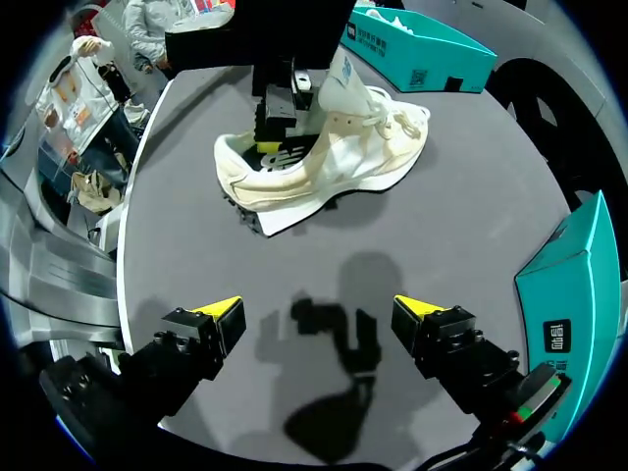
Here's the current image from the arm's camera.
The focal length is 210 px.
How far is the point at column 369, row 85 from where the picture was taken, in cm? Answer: I'd estimate 35.5 centimeters.
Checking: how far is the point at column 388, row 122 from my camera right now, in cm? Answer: That's 20.1 centimeters.
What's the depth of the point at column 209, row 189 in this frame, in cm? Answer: Depth: 28.6 centimeters.
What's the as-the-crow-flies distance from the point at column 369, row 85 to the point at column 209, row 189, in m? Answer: Estimated: 0.369 meters.
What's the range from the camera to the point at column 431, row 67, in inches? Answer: Approximately 11.0 inches.
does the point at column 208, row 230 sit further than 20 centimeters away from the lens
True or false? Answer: True
